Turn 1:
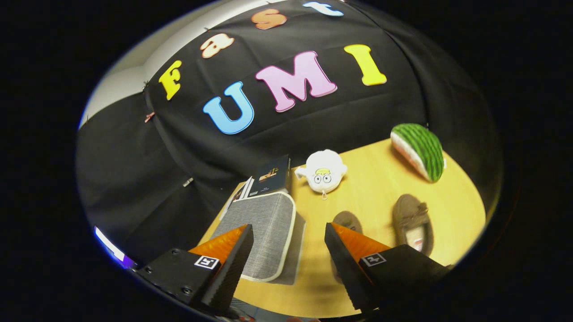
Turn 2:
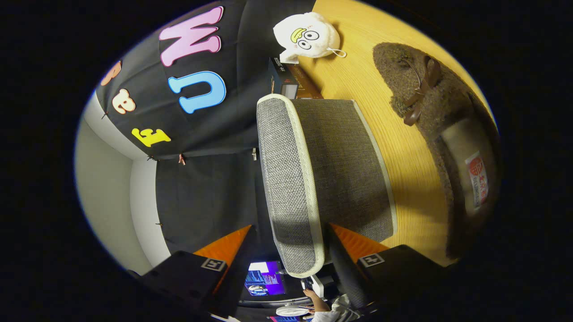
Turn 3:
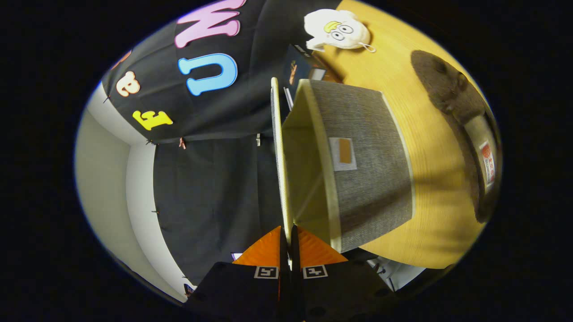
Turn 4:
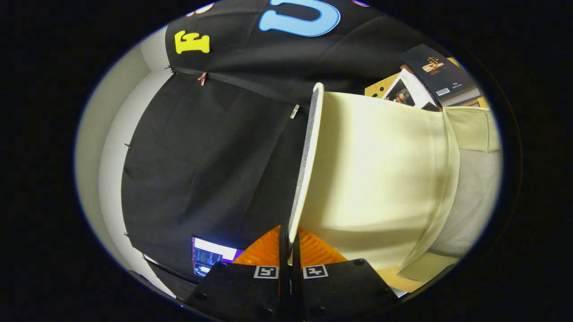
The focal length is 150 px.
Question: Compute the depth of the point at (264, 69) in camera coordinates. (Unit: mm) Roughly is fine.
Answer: Roughly 636 millimeters from the viewpoint.

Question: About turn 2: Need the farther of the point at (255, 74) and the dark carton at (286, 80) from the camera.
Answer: The point at (255, 74) is further away.

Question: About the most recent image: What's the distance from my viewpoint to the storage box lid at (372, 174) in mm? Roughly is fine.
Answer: Roughly 139 millimeters from the viewpoint.

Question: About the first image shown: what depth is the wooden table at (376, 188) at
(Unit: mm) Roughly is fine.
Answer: That's 429 millimeters.

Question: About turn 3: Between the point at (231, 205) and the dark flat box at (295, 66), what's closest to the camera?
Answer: the dark flat box at (295, 66)

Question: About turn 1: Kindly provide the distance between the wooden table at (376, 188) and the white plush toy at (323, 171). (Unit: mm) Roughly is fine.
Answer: About 200 millimeters apart.

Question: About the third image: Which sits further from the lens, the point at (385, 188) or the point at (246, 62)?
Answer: The point at (246, 62) is more distant.

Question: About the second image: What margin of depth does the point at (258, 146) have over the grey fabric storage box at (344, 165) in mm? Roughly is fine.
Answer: Close to 973 millimeters.

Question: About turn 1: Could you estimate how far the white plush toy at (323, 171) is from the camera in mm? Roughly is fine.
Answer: 502 millimeters.

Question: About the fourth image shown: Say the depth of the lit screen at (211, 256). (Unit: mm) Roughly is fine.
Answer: The depth is 539 millimeters.

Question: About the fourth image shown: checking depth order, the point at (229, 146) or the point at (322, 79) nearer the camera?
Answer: That's the point at (322, 79).

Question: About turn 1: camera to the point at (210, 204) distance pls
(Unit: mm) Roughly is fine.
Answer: Maybe 1010 millimeters.

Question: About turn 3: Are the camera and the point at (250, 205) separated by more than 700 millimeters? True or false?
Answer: true

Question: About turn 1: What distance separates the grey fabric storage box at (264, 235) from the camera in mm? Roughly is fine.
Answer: Depth: 256 millimeters.

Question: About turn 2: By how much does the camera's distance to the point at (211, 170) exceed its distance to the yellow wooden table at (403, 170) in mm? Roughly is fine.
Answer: The point at (211, 170) sits 929 millimeters further back.

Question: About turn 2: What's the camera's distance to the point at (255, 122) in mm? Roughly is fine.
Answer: Somewhere near 927 millimeters.

